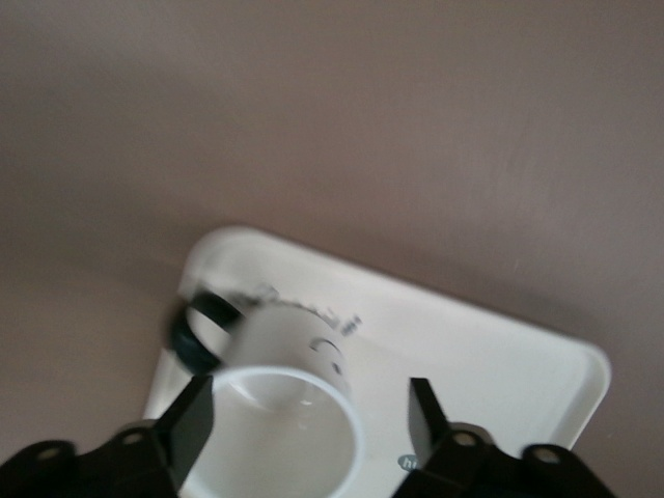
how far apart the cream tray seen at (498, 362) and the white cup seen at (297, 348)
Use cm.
approx. 14.9cm

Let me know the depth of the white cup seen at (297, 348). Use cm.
approx. 22.2cm

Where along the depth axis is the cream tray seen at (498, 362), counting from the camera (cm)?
approx. 28.0cm

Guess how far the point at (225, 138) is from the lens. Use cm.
approx. 24.0cm

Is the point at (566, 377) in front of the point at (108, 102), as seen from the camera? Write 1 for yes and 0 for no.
0

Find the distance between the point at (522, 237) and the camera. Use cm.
approx. 26.2cm

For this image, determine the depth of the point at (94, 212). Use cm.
approx. 24.7cm

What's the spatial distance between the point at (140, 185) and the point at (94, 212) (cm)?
approx. 3.4cm

